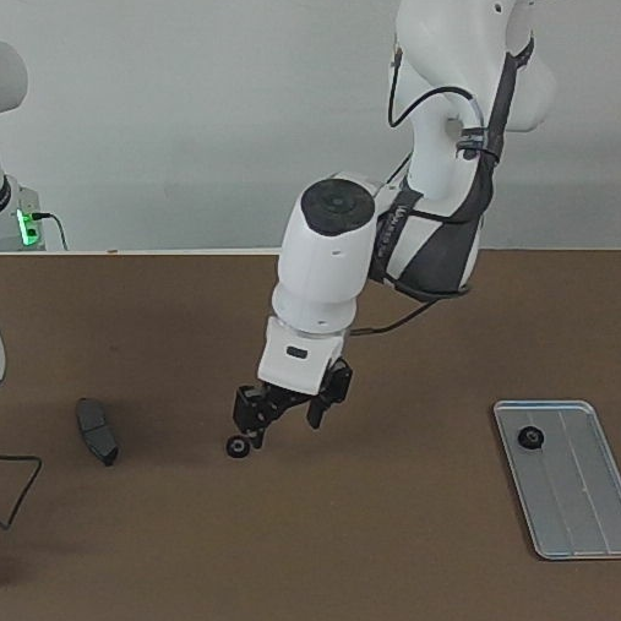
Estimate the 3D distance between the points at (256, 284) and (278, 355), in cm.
14.8
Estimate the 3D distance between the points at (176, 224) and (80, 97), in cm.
43.5
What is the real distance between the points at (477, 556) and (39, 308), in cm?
72.8
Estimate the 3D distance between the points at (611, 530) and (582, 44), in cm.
120.5
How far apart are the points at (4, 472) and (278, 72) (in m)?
1.139
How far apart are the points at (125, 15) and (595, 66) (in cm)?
105.1
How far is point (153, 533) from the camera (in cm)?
95.0
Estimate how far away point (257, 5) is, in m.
1.549
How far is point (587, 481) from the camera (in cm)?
100.2
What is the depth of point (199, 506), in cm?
97.3
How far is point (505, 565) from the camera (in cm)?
93.1
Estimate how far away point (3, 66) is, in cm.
109.5
